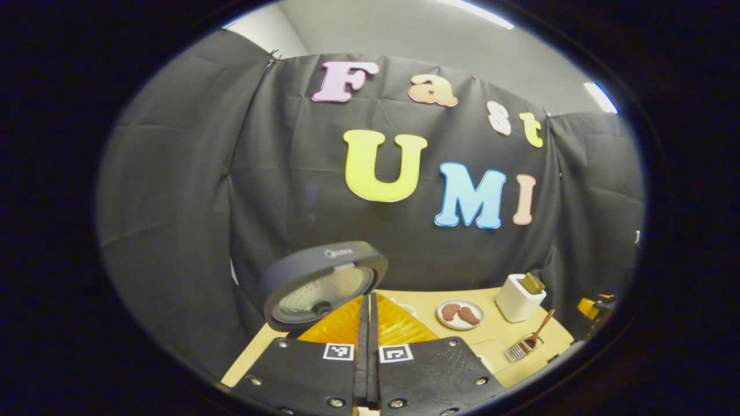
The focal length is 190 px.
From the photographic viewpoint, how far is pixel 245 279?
811 mm

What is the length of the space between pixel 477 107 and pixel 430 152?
45.1 cm

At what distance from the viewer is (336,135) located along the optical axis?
2.413 ft

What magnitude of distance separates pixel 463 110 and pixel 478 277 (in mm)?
1008

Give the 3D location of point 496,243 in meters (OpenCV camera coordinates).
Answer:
(0.674, 0.186, 0.812)

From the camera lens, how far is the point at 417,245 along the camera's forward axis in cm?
80.6

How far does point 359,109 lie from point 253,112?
56.1cm

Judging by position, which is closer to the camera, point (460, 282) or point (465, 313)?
point (465, 313)

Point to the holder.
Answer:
(516, 350)

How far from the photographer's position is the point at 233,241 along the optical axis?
75.9 centimetres

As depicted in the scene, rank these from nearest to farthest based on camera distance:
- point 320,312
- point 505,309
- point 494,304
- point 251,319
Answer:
1. point 320,312
2. point 505,309
3. point 494,304
4. point 251,319

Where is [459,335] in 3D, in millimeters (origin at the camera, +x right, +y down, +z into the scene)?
(332, 518, 478)

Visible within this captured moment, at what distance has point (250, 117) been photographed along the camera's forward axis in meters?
0.678

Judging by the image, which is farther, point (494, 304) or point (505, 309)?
point (494, 304)

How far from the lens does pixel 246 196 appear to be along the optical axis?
2.435 ft

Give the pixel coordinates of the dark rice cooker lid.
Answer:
(321, 283)

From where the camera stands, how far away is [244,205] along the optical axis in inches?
29.43

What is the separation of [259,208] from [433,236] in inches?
32.30

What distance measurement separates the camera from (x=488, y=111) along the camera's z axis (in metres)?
0.711
